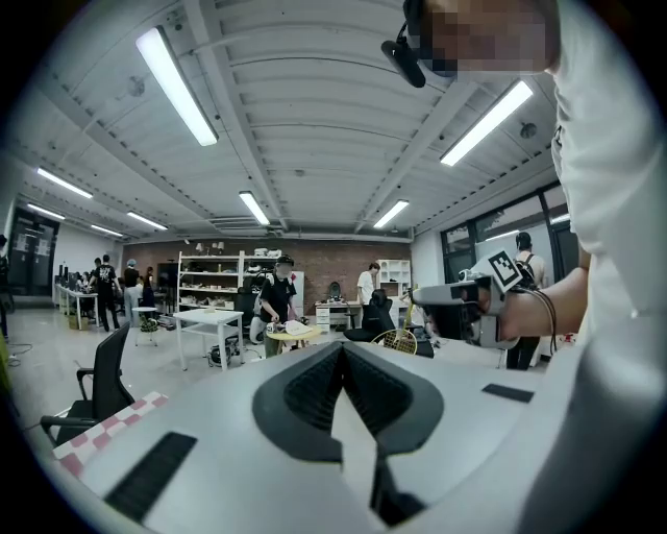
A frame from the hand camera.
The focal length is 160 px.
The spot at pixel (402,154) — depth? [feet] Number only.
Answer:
5.8
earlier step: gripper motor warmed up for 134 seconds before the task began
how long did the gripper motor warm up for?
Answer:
it warmed up for 134 seconds.
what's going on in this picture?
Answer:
several people are standing around a bright room with white tables, shelves and chairs, seen past a dark two-jawed gripper.
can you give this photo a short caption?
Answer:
a fisheye view from a gripper in a busy workshop with people standing around.
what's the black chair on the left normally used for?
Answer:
sitting on
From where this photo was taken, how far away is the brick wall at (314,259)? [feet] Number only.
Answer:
14.5
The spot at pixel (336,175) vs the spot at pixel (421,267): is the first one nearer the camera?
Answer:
Yes.
